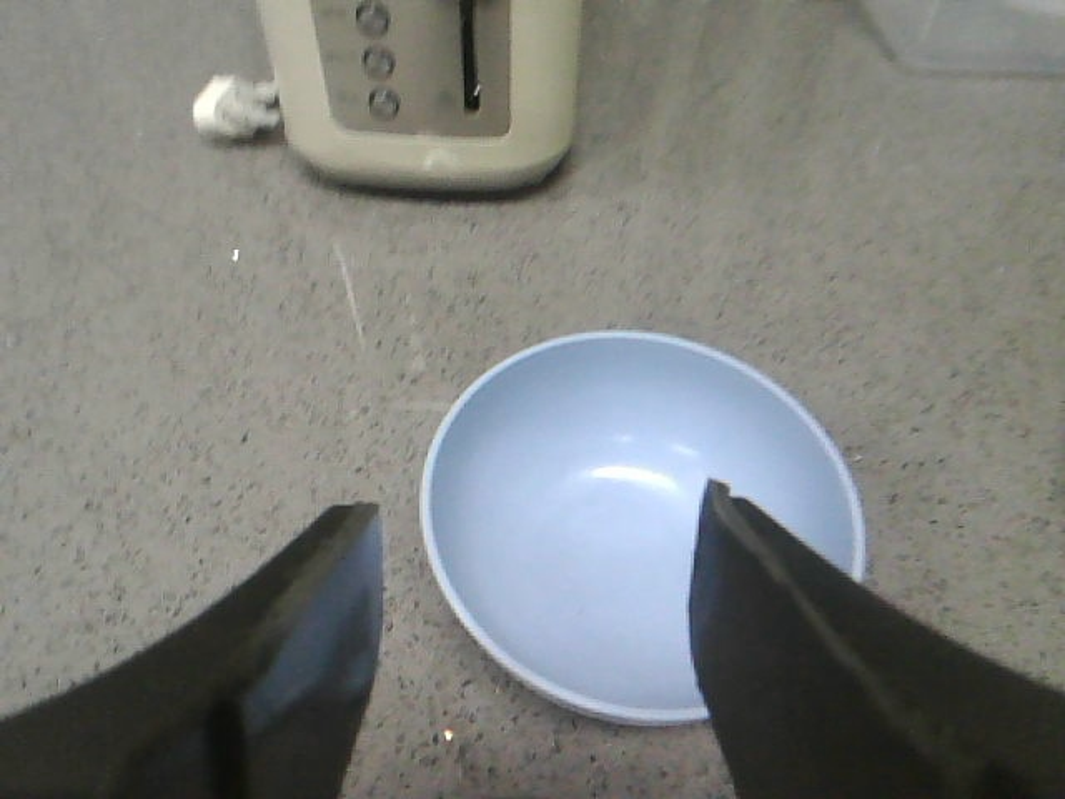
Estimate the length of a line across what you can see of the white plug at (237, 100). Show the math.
Actual size ≈ 3.2 cm
Opposite edges: (237, 77), (237, 140)
Apparent size = 140 - 77 = 63 px
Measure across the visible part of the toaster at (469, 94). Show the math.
Actual size ≈ 13.9 cm
Opposite edges: (280, 94), (574, 94)
Apparent size = 574 - 280 = 294 px
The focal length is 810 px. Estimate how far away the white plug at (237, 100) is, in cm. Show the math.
Distance = focal length * actual size / apparent size = 810 * 3.2 / 63 = 41.1 cm
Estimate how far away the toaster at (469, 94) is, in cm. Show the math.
Distance = focal length * actual size / apparent size = 810 * 13.9 / 294 = 38.3 cm
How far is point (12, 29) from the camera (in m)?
0.526
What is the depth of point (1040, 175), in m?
0.456
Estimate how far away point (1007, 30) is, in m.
0.495
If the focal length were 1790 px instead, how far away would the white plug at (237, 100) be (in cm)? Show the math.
Distance = focal length * actual size / apparent size = 1790 * 3.2 / 63 = 90.9 cm
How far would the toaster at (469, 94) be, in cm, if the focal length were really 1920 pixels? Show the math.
Distance = focal length * actual size / apparent size = 1920 * 13.9 / 294 = 90.8 cm
